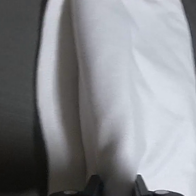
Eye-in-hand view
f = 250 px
Camera distance of the spot at <3, 83> in centimeters? Answer in JSON.
Answer:
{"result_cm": 13.9}
Not the pixel distance, the real one: how far is the spot at <74, 75> from the spot at <117, 169> in centimeters? Answer in JSON.
Answer:
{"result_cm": 6.5}
From the camera, how far is the spot at <123, 132> in centimeters? Answer in JSON.
Answer:
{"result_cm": 13.7}
the camera and the spot at <26, 143> more than 8cm apart? Answer in JSON.
Answer:
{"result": true}
